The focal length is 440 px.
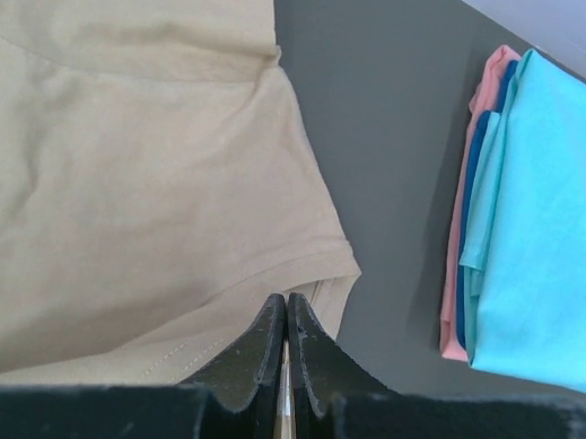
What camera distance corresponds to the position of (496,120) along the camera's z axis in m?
0.306

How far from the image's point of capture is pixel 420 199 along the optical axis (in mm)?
319

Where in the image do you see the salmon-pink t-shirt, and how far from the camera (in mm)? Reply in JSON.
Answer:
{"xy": [449, 295], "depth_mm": 304}

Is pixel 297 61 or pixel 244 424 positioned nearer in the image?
pixel 244 424

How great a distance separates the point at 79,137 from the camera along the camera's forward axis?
0.250 m

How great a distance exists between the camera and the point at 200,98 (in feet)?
0.898

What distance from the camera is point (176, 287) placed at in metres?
0.256

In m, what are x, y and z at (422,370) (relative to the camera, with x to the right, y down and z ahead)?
(0.090, 0.105, 0.301)

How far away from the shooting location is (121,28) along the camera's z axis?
0.261 m

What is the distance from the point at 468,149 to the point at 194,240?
211 mm

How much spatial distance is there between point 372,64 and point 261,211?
13.7 centimetres

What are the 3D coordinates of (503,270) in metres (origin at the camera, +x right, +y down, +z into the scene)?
(0.129, 0.031, 0.268)

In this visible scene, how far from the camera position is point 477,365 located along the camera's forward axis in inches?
9.92

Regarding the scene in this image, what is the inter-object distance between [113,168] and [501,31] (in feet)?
1.060

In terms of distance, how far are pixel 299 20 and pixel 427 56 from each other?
0.103 m

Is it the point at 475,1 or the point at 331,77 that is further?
the point at 475,1

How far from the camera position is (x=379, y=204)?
0.307 metres

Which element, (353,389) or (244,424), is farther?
(353,389)
